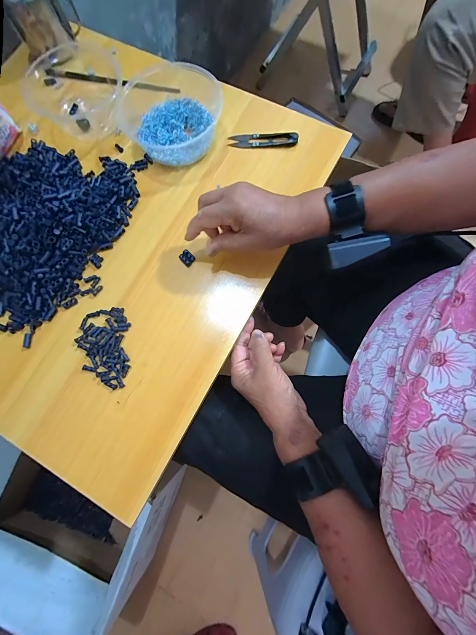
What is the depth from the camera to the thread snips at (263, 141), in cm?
40.6
